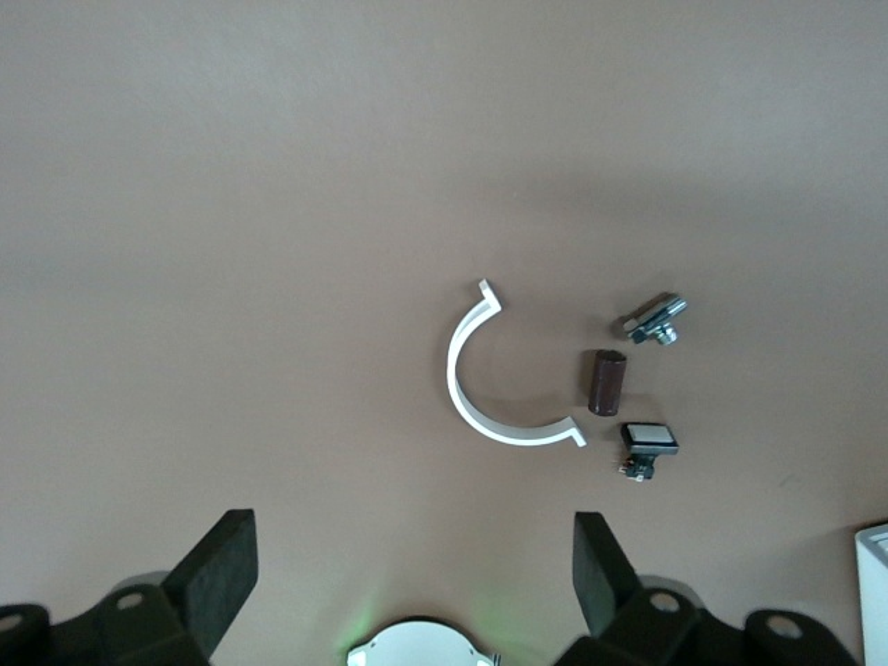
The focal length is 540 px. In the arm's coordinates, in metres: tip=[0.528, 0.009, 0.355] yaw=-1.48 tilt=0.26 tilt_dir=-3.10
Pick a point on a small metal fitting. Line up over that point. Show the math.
Small metal fitting: pixel (655, 321)
Going straight down, the gripper lands at: (440, 272)
Error right in the image: about 0.201 m
Error up in the image: about -0.046 m
Image right, in the arm's axes = (cos(yaw), sin(yaw)) = (cos(-1.48), sin(-1.48)) = (0.091, -0.996)
Image up, in the arm's axes = (-sin(yaw), cos(yaw)) = (0.996, 0.091)
Move = error right * image right + error up * image up = 0.201 * (0.091, -0.996) + (-0.046) * (0.996, 0.091) = (-0.028, -0.204) m
Target = tip + move = (0.528, 0.009) + (-0.028, -0.204) = (0.500, -0.195) m
Length of the move = sqrt((-0.028)^2 + (-0.204)^2) = 0.206 m
Lined up before the move (within 0.02 m)? 0.206 >= 0.02, so no
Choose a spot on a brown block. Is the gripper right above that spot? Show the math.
Brown block: pixel (605, 382)
Going straight down, the gripper lands at: (440, 272)
Error right in the image: about 0.157 m
Error up in the image: about -0.107 m
Image right, in the arm's axes = (cos(yaw), sin(yaw)) = (cos(-1.48), sin(-1.48)) = (0.091, -0.996)
Image up, in the arm's axes = (-sin(yaw), cos(yaw)) = (0.996, 0.091)
Move = error right * image right + error up * image up = 0.157 * (0.091, -0.996) + (-0.107) * (0.996, 0.091) = (-0.092, -0.166) m
Target = tip + move = (0.528, 0.009) + (-0.092, -0.166) = (0.436, -0.157) m
Length of the move = sqrt((-0.092)^2 + (-0.166)^2) = 0.190 m
Lined up (within 0.02 m)? 0.190 >= 0.02, so no
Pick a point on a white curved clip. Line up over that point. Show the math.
White curved clip: pixel (469, 410)
Going straight down, the gripper lands at: (440, 272)
Error right in the image: about 0.025 m
Error up in the image: about -0.140 m
Image right, in the arm's axes = (cos(yaw), sin(yaw)) = (cos(-1.48), sin(-1.48)) = (0.091, -0.996)
Image up, in the arm's axes = (-sin(yaw), cos(yaw)) = (0.996, 0.091)
Move = error right * image right + error up * image up = 0.025 * (0.091, -0.996) + (-0.140) * (0.996, 0.091) = (-0.137, -0.038) m
Target = tip + move = (0.528, 0.009) + (-0.137, -0.038) = (0.391, -0.029) m
Length of the move = sqrt((-0.137)^2 + (-0.038)^2) = 0.142 m
Lined up before the move (within 0.02 m)? 0.142 >= 0.02, so no
